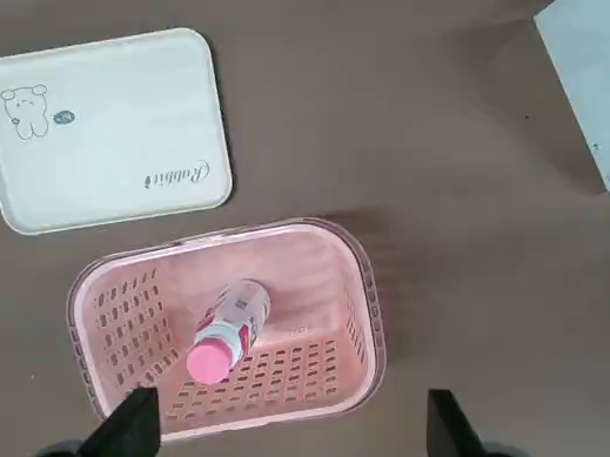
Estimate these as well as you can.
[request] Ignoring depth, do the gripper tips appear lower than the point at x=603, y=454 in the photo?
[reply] No.
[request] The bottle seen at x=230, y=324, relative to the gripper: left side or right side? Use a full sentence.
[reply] For alignment with the bottle seen at x=230, y=324, the direction of travel is left.
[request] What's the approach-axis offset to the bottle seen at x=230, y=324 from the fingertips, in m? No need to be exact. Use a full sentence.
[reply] Along the tool axis, the bottle seen at x=230, y=324 sits beyond the tool tip by 0.29 m.
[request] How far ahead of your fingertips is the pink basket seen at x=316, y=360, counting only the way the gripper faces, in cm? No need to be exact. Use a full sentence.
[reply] Depth-wise, along the approach, the pink basket seen at x=316, y=360 lies in front of the fingers by 38 cm.
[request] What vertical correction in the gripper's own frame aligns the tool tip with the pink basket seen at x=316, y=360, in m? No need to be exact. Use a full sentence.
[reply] The TCP, moving up or down in the tool frame to center on the pink basket seen at x=316, y=360, needs to go 0.13 m down.
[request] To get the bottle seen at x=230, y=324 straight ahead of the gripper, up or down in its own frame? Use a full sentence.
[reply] In the gripper's own frame, the vertical direction toward the bottle seen at x=230, y=324 is down.
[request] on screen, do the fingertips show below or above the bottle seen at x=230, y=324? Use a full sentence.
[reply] In the frame, the fingertips are below the bottle seen at x=230, y=324.
